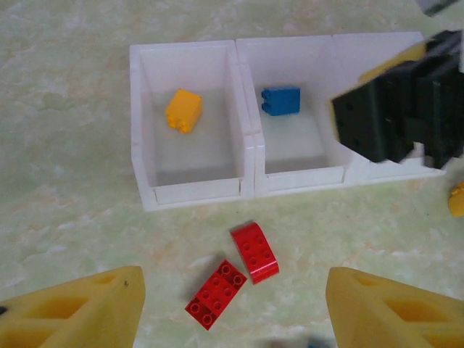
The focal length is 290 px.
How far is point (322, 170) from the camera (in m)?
0.320
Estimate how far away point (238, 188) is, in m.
0.312
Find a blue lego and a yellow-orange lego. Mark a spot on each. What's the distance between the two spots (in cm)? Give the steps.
Blue lego: at (283, 101), depth: about 36.7 cm
Yellow-orange lego: at (184, 110), depth: about 34.6 cm
Difference in the image plane: about 12.5 cm
Depth difference = 36.7 - 34.6 = 2.1 cm
Straight-line distance = sqrt(difference in the image plane^2 + depth difference^2) = sqrt(12.5^2 + 2.1^2) = 12.7 cm
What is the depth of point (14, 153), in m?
0.345
